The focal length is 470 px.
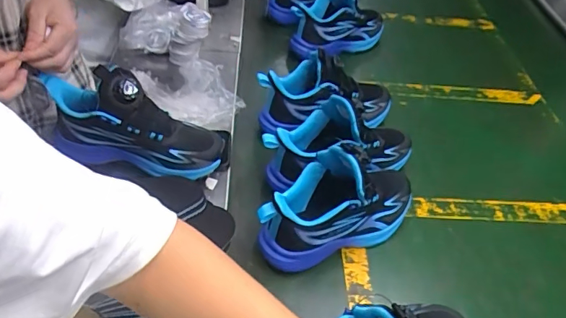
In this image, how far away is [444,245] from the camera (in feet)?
2.177

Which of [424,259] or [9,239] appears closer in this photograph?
[9,239]

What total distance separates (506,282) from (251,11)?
78.3 centimetres

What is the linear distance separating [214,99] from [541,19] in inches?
34.42

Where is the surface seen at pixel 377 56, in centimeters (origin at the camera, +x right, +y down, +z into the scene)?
(20.1, -22.0, 99.6)

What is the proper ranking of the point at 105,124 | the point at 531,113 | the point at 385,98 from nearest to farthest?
1. the point at 105,124
2. the point at 385,98
3. the point at 531,113

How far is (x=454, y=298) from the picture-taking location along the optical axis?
0.595 m

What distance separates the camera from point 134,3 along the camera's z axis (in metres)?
0.981

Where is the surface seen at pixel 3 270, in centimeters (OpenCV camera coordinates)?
(-14.3, 5.7, 23.8)

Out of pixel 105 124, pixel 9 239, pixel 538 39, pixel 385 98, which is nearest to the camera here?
pixel 9 239

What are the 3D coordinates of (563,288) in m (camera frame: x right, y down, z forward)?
(0.376, 0.173, 0.624)

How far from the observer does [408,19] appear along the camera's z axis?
3.734 ft

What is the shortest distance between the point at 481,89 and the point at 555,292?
0.450 meters

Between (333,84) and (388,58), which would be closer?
(333,84)

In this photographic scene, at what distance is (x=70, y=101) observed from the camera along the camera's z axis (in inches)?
23.38

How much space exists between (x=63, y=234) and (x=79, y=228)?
1.1 centimetres

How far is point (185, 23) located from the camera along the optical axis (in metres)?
0.854

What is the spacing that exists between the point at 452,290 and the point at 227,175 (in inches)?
13.64

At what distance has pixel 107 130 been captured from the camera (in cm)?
60.3

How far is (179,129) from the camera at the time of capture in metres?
0.649

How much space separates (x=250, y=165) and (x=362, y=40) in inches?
16.33

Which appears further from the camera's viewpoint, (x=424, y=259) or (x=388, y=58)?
(x=388, y=58)

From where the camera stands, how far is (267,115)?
2.457 ft
